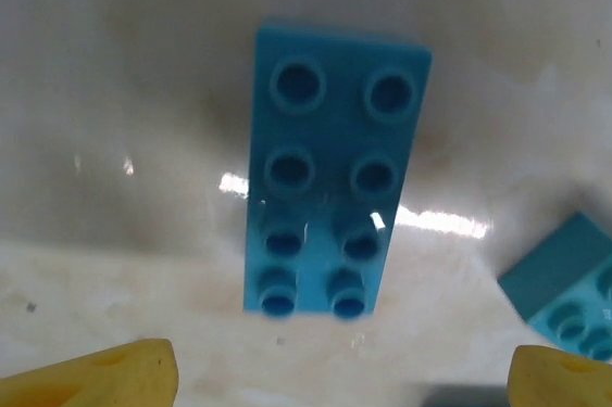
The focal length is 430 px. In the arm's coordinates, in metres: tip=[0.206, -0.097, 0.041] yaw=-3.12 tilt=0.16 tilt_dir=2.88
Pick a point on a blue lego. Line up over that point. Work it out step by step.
Blue lego: pixel (337, 96)
Going straight down, the gripper lands at: (338, 334)
Offset right in the picture ≈ 0.000 m
Offset up in the picture ≈ 0.056 m
Picture right, in the arm's axes = (cos(yaw), sin(yaw)) = (cos(-3.12), sin(-3.12)) = (-1.000, -0.022)
Picture up, in the arm's axes = (-sin(yaw), cos(yaw)) = (0.022, -1.000)
Move = offset right * picture right + offset up * picture up = 0.000 * (-1.000, -0.022) + 0.056 * (0.022, -1.000) = (0.001, -0.056) m
Target = tip + move = (0.206, -0.097) + (0.001, -0.056) = (0.207, -0.153) m
Distance to move = sqrt(0.001^2 + (-0.056)^2) = 0.056 m
Lined up before the move (within 0.02 m)? 0.056 >= 0.02, so no
